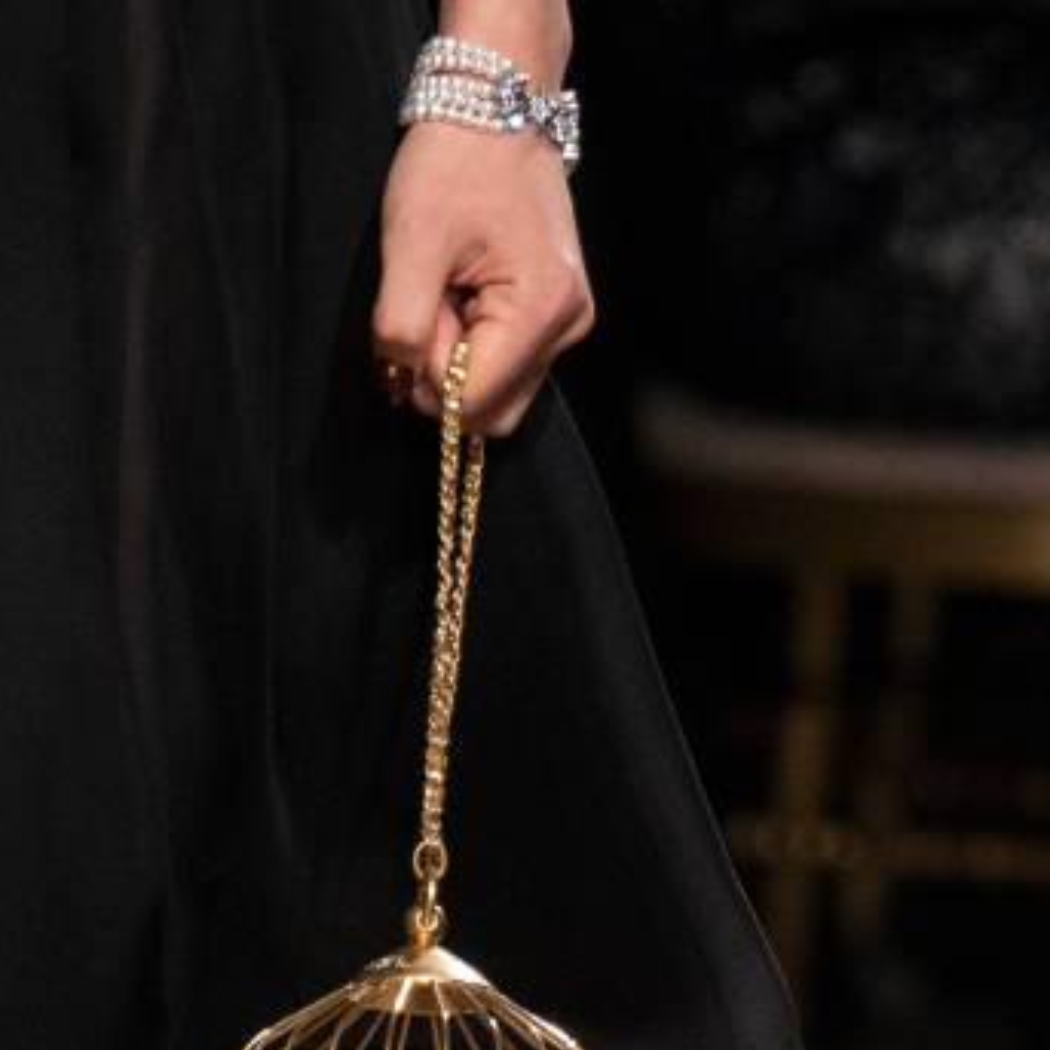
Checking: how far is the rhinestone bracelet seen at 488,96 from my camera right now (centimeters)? 198.7 cm from the camera.
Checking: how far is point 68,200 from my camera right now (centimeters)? 193.3 cm from the camera.
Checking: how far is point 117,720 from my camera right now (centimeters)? 189.8 cm from the camera.
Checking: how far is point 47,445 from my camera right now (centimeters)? 190.8 cm from the camera.
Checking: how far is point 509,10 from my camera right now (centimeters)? 201.9 cm from the camera.
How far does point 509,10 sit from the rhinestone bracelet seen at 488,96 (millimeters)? About 49 mm apart.
